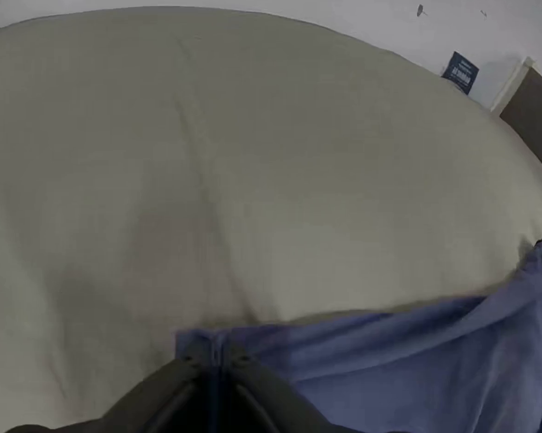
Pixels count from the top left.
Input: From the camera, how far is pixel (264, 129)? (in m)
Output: 0.211 meters
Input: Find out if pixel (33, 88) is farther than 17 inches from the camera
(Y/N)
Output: N
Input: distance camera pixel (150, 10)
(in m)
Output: 0.464 meters
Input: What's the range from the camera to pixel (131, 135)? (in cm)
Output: 17.0 centimeters
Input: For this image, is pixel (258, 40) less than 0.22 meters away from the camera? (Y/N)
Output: N
